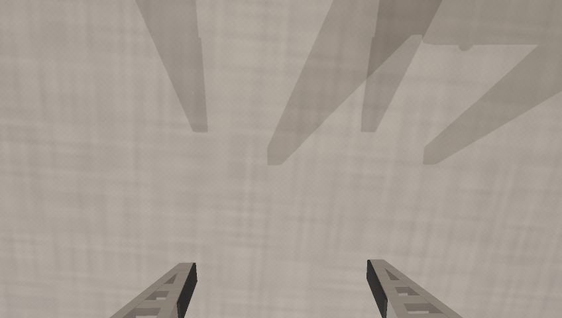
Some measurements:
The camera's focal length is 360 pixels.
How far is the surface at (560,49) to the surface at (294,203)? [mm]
119

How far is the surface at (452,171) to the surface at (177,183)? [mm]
116

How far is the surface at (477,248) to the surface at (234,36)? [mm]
138

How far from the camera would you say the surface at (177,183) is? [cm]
15.4

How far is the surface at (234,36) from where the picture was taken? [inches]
5.4

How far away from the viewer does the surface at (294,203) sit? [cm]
15.6

